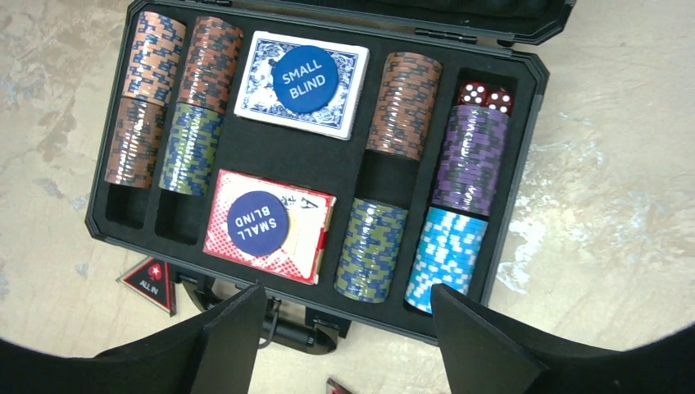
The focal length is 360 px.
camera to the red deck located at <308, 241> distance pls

25.5 cm

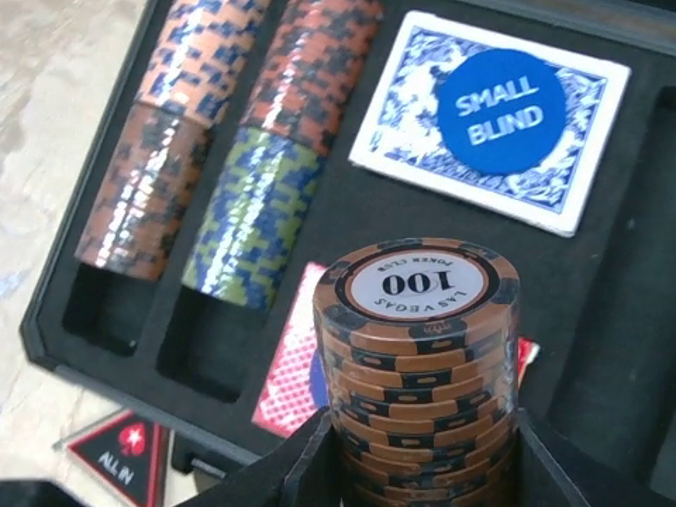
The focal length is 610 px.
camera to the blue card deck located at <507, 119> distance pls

21.9 cm

